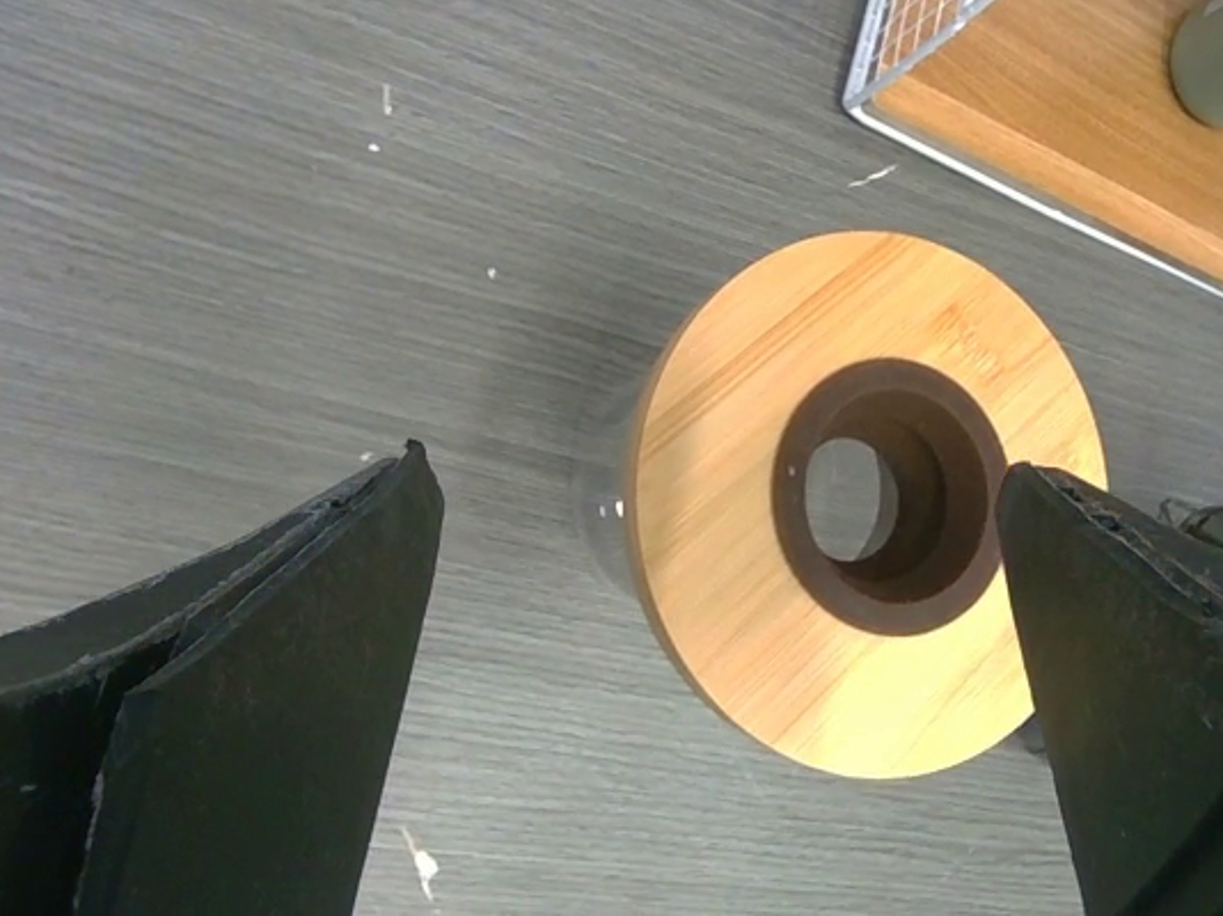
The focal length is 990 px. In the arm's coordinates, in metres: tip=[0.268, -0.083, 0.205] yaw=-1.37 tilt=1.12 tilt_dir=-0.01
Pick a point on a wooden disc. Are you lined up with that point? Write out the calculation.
Wooden disc: pixel (882, 704)
Spot straight below the gripper: (624, 510)
Gap right in the image ≈ 0.057 m
Gap up in the image ≈ -0.039 m
Image right, in the arm's axes = (cos(yaw), sin(yaw)) = (cos(-1.37), sin(-1.37)) = (0.199, -0.980)
Image up, in the arm's axes = (-sin(yaw), cos(yaw)) = (0.980, 0.199)
Move = gap right × image right + gap up × image up = 0.057 × (0.199, -0.980) + (-0.039) × (0.980, 0.199) = (-0.027, -0.064) m
Target = tip + move = (0.268, -0.083) + (-0.027, -0.064) = (0.241, -0.147) m
Distance to move = √((-0.027)² + (-0.064)²) = 0.069 m
Lined up (within 0.02 m)? 0.069 ≥ 0.02, so no
